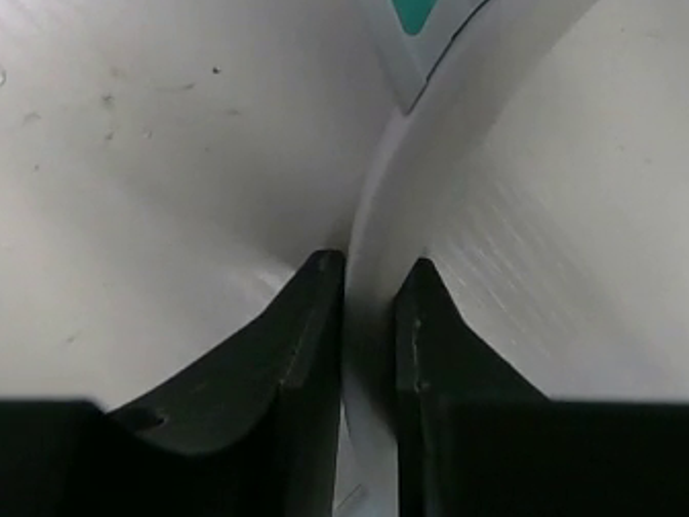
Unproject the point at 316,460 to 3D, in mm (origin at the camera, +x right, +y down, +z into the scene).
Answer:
(-3, 25, 104)

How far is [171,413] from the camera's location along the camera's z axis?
79 mm

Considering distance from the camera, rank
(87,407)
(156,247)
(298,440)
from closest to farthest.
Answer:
1. (87,407)
2. (298,440)
3. (156,247)

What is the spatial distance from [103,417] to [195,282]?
0.109m

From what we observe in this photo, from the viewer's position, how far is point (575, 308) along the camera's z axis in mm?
157

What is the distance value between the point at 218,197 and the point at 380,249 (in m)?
0.032

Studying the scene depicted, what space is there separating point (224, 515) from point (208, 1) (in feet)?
0.301

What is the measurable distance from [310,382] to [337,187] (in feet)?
0.176

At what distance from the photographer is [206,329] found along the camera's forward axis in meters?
0.156

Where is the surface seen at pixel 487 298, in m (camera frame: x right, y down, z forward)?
(0.027, 0.008, 0.155)

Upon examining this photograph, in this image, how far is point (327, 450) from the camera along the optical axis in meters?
0.119

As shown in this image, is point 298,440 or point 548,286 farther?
point 548,286

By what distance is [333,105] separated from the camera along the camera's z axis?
134 mm

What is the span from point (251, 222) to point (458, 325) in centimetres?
5.2

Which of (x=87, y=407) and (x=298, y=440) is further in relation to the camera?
(x=298, y=440)

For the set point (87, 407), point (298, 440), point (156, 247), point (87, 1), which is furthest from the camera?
point (156, 247)

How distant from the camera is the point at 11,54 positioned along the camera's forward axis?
0.420ft

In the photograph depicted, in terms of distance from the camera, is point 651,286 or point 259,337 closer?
point 259,337

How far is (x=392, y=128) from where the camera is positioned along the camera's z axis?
12.5 centimetres

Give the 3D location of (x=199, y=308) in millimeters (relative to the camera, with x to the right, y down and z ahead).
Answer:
(-27, 9, 154)

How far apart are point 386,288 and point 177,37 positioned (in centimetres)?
5.2

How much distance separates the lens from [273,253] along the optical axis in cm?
14.8

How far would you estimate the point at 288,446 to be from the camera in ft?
0.260
